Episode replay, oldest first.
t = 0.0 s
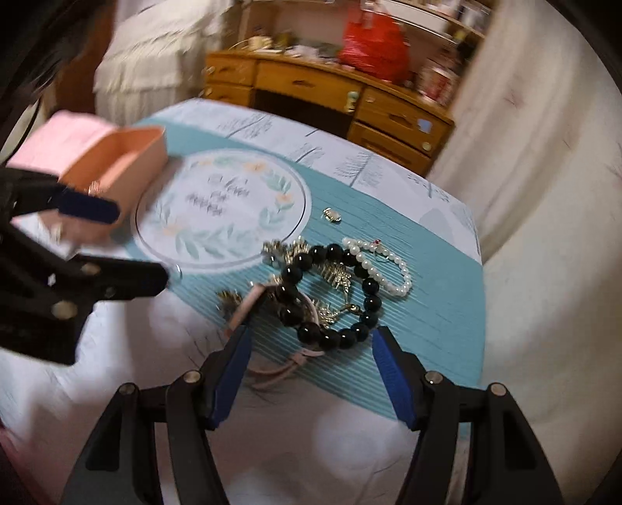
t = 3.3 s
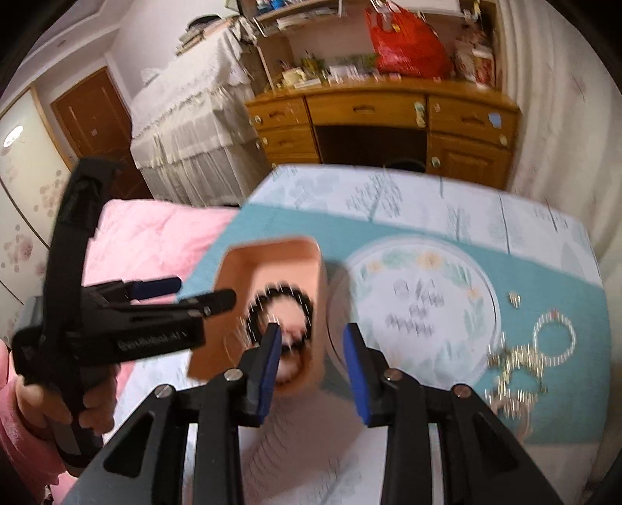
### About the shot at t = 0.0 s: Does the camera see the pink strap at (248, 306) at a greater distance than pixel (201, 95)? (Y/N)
N.

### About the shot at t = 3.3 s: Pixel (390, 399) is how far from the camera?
Around 72 mm.

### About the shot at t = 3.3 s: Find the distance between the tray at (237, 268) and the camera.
Around 310 mm.

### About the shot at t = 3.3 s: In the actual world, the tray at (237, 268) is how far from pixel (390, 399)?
Around 274 mm.

